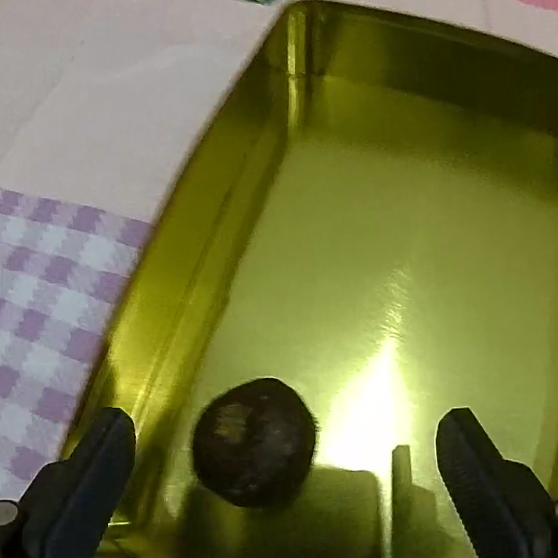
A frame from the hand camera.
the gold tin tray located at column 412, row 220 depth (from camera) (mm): 197
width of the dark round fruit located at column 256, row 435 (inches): 1.4
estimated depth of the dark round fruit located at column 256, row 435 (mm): 135
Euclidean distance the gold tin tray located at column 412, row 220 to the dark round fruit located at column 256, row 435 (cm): 11.3
